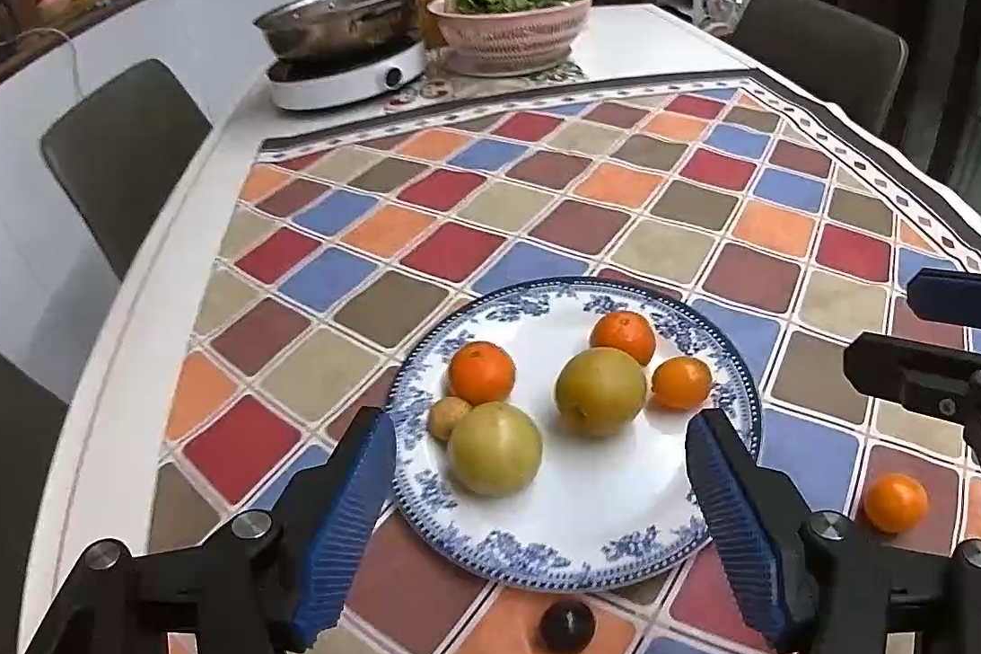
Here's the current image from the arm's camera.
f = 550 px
Determine whether the large yellow-green fruit at (599, 385) is wider than 8 centimeters. Answer: No
From this vantage point, how far off is the small orange at (479, 373)? A rough figure will do. Reply in plain English. Answer: It's 31 centimeters away.
Depth of the blue-and-white plate from the viewer? A rough figure will do. Reply in plain English. Answer: Around 26 centimeters.
